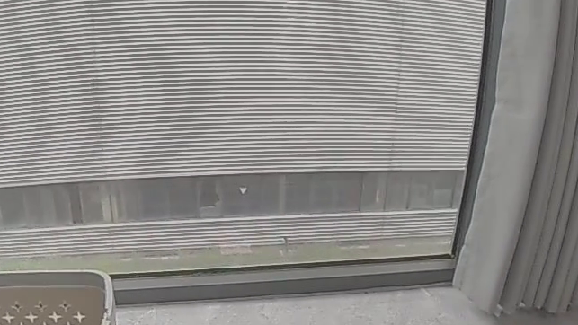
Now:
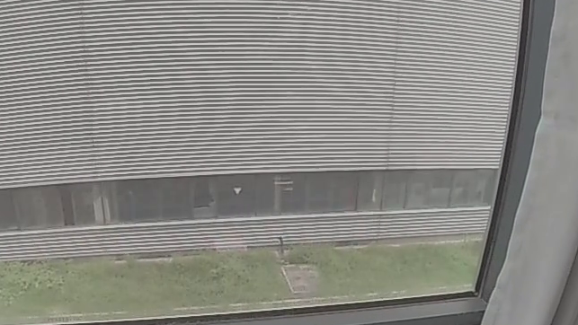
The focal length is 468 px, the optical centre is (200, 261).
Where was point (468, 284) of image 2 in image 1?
[444, 249]
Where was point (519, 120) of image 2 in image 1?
[482, 108]
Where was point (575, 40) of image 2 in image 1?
[518, 41]
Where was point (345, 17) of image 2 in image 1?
[337, 26]
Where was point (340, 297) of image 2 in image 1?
[335, 255]
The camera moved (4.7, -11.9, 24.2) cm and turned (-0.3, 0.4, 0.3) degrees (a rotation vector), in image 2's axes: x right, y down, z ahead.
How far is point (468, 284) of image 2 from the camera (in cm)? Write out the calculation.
In image 1: (444, 249)
Lens distortion: too large to triangulate
Depth ≈ 118.2 cm
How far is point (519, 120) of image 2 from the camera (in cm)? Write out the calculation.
In image 1: (482, 108)
Lens distortion: too large to triangulate
Depth ≈ 96.4 cm
